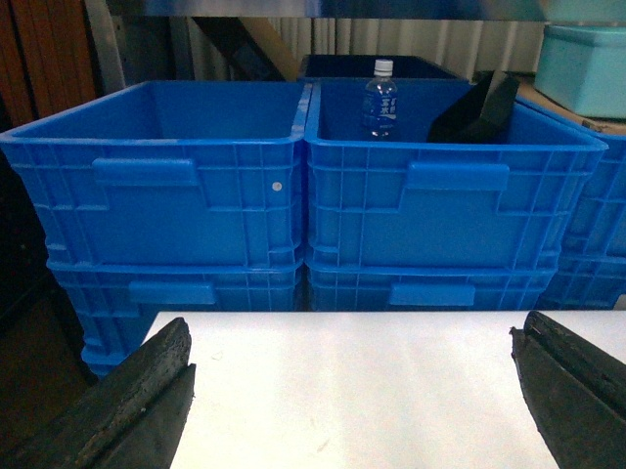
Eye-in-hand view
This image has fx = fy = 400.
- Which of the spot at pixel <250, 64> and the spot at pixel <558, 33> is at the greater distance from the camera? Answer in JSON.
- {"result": "spot at pixel <250, 64>"}
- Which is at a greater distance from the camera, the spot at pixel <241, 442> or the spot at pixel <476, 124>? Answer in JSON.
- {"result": "spot at pixel <476, 124>"}
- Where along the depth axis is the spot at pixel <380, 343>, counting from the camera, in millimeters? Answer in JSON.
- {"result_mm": 443}
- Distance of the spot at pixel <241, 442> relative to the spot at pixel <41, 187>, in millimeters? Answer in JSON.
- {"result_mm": 335}
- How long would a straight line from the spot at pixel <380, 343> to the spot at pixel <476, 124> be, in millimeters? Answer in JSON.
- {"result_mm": 370}
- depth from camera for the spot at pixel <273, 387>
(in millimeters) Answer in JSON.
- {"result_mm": 390}
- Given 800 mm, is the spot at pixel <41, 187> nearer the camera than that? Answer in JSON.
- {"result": true}
